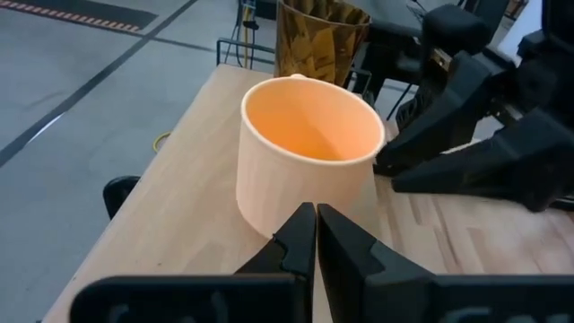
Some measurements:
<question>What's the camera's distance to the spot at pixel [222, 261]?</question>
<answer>Roughly 19.0 cm.</answer>
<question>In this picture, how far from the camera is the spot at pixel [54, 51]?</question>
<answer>Roughly 208.7 cm.</answer>
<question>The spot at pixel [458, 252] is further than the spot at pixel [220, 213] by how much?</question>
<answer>Roughly 19.8 cm.</answer>
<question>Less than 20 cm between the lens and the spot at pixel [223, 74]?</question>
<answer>No.</answer>
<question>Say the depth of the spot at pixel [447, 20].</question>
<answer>Roughly 19.2 cm.</answer>
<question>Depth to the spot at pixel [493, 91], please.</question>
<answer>Roughly 16.9 cm.</answer>
